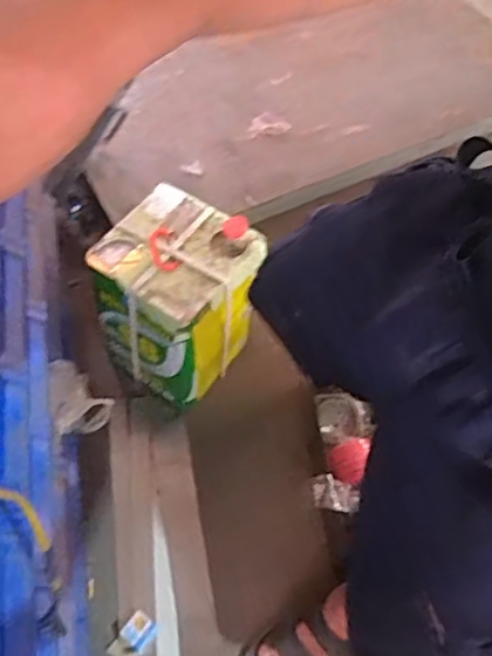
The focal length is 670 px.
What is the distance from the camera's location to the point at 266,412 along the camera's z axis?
138.8 cm

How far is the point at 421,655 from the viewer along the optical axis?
682 mm

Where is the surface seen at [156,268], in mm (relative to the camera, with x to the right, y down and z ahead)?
(-160, -107, 1157)

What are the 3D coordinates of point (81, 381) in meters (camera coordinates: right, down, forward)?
(-0.300, 0.093, 1.188)

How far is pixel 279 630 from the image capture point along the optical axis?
118.9 centimetres

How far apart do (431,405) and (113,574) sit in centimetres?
90.9

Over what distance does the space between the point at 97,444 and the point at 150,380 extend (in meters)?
0.181

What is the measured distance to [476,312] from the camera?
503mm

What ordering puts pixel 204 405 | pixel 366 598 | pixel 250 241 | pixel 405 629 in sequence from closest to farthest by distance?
pixel 405 629 → pixel 366 598 → pixel 250 241 → pixel 204 405

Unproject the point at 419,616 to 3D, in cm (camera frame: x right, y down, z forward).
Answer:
(15.6, 26.3, 65.3)

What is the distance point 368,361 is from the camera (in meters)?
0.656

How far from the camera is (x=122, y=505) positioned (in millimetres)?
1383

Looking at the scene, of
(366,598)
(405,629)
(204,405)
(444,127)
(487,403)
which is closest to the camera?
(487,403)

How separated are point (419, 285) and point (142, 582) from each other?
3.258ft

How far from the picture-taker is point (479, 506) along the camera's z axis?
1.792 feet

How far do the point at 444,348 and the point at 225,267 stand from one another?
0.664 metres

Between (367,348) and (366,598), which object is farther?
(366,598)

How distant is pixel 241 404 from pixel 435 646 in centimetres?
77.1

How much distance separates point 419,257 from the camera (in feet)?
2.013

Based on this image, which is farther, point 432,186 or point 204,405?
point 204,405

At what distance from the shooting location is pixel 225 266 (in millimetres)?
1167

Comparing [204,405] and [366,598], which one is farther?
[204,405]

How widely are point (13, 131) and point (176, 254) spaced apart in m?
0.944
